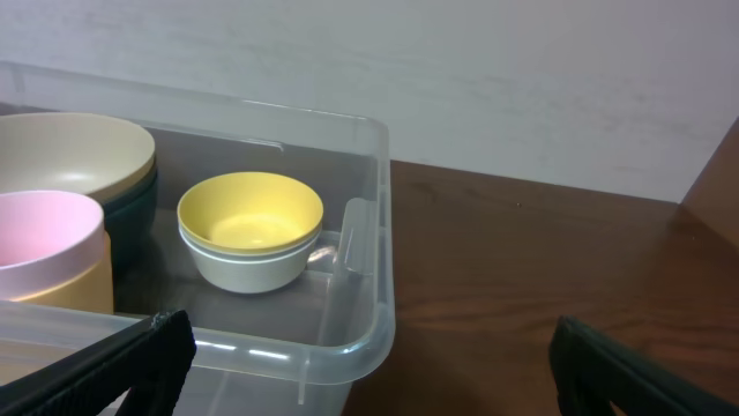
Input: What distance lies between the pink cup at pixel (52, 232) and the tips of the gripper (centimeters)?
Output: 24.2
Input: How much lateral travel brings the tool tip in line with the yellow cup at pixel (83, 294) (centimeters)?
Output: 15.3 left
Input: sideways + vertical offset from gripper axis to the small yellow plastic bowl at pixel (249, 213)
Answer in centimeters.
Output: 11.2 left; 8.2 down
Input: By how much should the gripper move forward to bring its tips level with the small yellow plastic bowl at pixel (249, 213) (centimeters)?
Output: 24.7
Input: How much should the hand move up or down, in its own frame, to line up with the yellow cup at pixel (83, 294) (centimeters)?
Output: 5.5 down
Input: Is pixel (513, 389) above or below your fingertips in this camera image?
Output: below
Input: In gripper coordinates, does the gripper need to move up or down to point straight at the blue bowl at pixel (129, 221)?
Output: down
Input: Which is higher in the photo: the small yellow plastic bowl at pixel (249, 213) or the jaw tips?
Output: the small yellow plastic bowl at pixel (249, 213)
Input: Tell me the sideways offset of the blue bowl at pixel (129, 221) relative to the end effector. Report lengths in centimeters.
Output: 18.2 left
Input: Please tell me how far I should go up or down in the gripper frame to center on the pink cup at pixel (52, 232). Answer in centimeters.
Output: 4.1 down
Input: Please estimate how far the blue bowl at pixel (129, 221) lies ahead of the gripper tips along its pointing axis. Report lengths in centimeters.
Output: 18.2
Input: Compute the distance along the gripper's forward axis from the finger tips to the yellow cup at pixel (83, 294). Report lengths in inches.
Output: 3.5
